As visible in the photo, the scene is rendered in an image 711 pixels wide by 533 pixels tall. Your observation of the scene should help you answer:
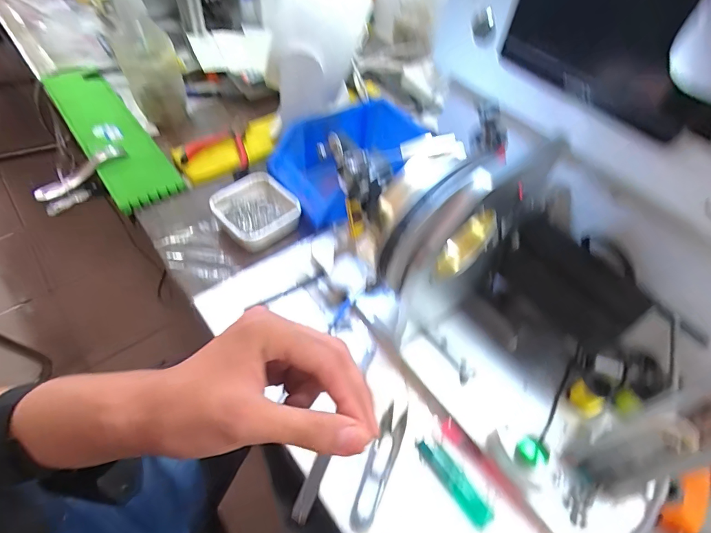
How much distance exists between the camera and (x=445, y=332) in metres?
0.40

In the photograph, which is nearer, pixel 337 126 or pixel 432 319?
pixel 432 319

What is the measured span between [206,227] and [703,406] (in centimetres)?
47.2

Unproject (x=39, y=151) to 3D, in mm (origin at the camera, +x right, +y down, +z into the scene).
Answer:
(-1299, -474, 1666)

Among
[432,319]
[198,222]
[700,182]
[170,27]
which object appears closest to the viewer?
[700,182]

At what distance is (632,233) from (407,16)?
0.59m

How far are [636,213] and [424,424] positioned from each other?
0.25 m

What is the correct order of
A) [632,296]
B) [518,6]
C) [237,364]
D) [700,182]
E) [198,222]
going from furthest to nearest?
[198,222], [632,296], [518,6], [700,182], [237,364]

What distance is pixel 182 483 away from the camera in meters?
0.44

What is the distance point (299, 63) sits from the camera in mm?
477

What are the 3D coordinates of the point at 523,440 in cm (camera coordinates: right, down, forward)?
(12.9, 13.4, 31.1)

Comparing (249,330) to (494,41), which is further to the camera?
(494,41)

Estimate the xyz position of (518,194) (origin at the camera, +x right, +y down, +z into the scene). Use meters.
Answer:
(0.117, -0.051, 0.290)

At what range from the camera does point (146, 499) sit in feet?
1.28

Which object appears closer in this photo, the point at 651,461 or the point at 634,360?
the point at 651,461

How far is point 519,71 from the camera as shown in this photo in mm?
310

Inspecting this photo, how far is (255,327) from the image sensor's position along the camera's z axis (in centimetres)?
21.6

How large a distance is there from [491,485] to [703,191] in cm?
26.1

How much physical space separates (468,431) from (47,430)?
0.30 m

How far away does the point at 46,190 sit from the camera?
1.668ft

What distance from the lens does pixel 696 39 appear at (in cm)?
20.4

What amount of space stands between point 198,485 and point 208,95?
1.923 ft

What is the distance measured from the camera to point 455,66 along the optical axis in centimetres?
34.2
